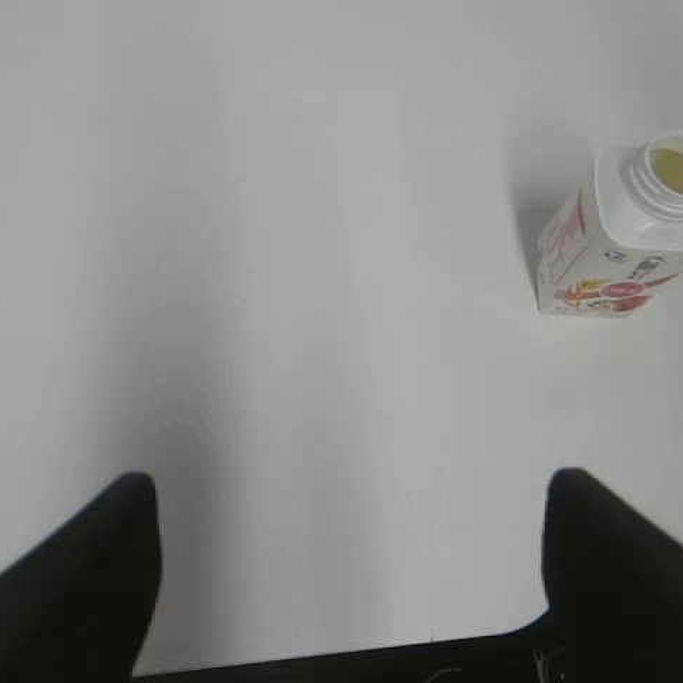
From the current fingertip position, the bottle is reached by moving 13 cm to the right, 0 cm up and 22 cm forward.
